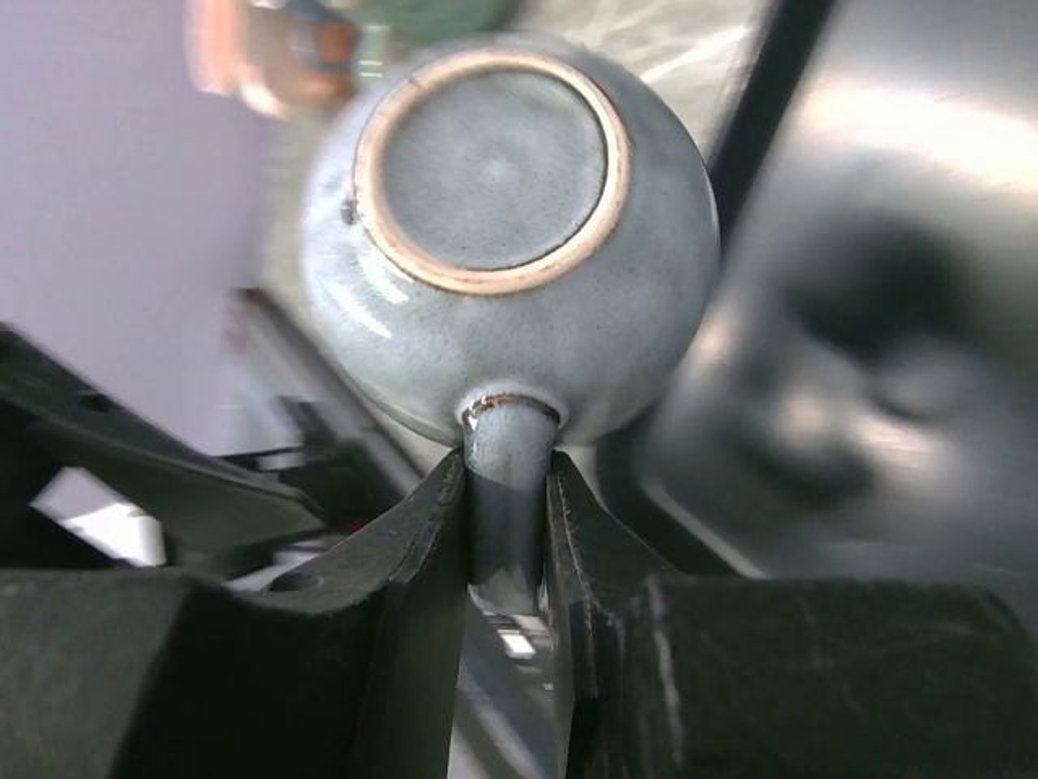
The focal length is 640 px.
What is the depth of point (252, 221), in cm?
65.8
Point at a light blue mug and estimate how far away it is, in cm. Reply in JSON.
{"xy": [510, 219], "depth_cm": 11.5}
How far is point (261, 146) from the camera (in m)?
0.624
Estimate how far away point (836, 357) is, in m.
0.244
